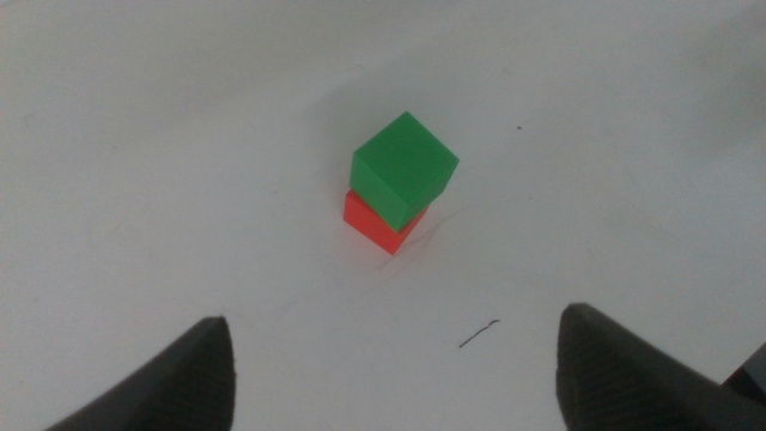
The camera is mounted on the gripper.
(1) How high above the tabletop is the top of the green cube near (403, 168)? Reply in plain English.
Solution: Its top is 0.114 meters up.
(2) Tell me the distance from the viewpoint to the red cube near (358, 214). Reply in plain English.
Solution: Roughly 0.404 meters from the viewpoint.
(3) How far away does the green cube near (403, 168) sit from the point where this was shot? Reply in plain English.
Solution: Approximately 0.342 meters.
